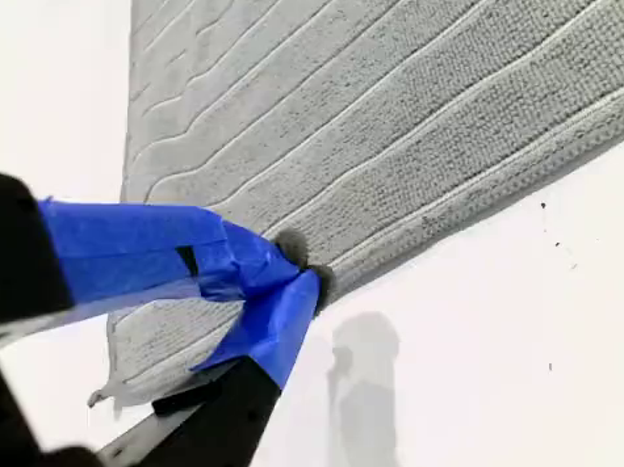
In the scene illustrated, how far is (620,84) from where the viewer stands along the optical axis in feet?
0.394

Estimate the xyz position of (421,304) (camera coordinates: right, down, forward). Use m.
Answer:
(0.026, 0.017, 0.141)

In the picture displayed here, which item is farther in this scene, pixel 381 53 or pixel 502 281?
pixel 381 53

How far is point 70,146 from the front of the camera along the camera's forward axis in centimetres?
33.8

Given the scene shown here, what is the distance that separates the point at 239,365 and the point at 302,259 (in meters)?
0.070

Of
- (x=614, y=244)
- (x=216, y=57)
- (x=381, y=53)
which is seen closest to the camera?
(x=614, y=244)

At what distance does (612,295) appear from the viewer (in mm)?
111

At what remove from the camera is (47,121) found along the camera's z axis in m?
0.376

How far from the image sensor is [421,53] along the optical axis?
0.166 meters

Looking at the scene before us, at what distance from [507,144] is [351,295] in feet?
0.184

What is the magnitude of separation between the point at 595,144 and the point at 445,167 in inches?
1.43

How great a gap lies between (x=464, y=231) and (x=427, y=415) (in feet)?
0.140

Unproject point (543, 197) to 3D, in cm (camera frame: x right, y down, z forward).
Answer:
(5.1, -0.8, 12.7)

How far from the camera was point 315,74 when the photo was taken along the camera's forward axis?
19.8 centimetres

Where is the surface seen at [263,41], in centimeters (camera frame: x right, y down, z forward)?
(-1.9, -7.4, 22.8)

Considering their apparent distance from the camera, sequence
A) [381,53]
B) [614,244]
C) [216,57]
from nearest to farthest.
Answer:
[614,244]
[381,53]
[216,57]

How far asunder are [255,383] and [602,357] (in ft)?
0.211

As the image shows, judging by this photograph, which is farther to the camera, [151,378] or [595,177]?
[151,378]

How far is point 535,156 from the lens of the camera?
0.427 feet

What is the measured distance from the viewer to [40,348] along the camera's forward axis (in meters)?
0.277

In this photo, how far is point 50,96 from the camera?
38.6 cm

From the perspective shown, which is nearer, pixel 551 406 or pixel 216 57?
pixel 551 406

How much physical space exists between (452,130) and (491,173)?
0.060 feet
